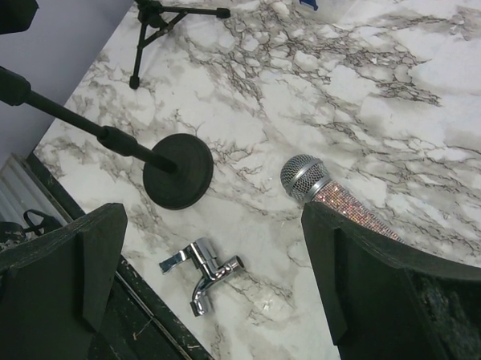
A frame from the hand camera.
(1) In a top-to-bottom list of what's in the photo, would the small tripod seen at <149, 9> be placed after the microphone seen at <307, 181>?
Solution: no
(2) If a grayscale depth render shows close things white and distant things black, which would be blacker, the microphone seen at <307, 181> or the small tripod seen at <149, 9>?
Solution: the small tripod
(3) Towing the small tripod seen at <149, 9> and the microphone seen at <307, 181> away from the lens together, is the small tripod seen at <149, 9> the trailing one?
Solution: no
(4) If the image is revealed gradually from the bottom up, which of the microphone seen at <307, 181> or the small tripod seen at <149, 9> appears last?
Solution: the small tripod
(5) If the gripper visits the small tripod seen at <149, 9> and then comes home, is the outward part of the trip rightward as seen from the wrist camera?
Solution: no
